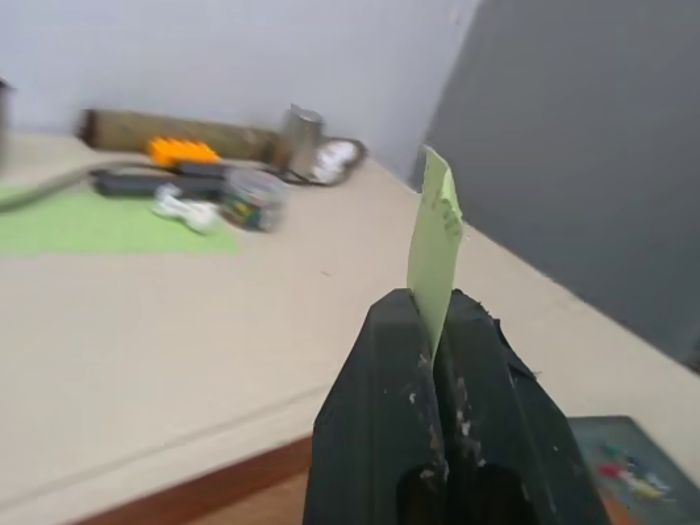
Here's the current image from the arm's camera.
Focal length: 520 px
Checking: how far is the surface at x=637, y=484 from my camera right now in meters? Answer: 0.338 m
Given 0.5 m, is the surface at x=99, y=496 nearer the camera than that? Reply YES or NO. Answer: YES
depth from camera for the surface at x=107, y=120
Use meters. Answer: 0.549 m
